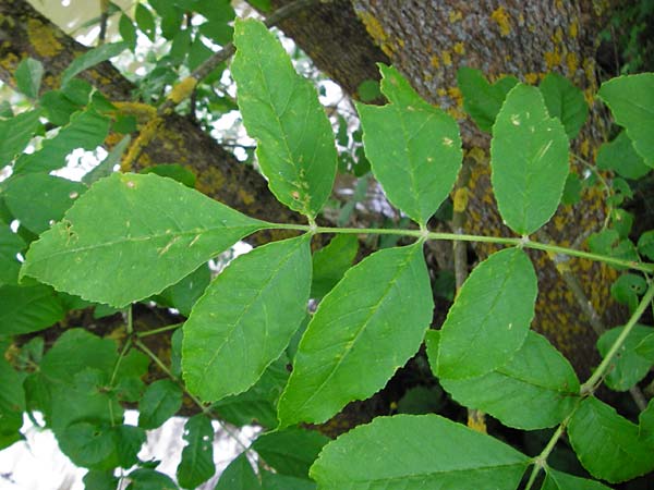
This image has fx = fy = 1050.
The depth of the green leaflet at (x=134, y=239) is 0.325 m.
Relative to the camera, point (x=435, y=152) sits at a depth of 0.337 m.
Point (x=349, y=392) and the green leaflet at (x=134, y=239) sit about 0.081 m from each other.
